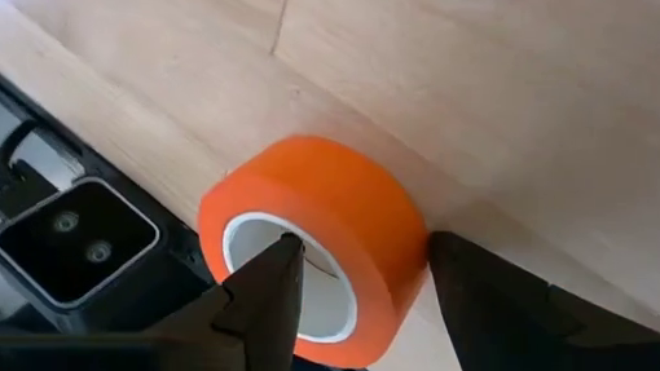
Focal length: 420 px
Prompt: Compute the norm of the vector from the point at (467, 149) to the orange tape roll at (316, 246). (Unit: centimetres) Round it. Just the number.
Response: 4

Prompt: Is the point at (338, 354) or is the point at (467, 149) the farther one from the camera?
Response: point at (338, 354)

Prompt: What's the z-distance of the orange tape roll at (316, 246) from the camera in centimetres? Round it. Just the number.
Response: 10

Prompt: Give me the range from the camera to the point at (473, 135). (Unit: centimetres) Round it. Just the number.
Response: 8

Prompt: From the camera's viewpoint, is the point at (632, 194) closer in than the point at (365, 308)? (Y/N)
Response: Y

